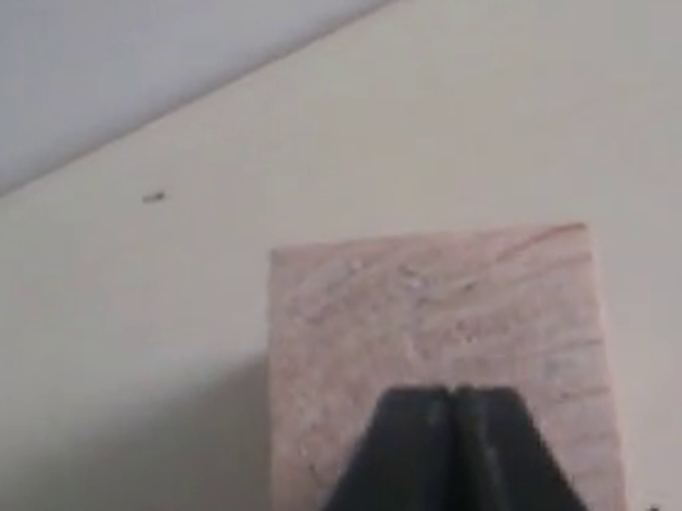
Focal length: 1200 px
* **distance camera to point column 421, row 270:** 145mm.
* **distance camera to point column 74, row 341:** 190mm.
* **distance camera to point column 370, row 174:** 196mm.
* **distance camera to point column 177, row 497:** 178mm.
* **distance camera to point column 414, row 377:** 139mm.
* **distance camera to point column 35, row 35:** 177mm.
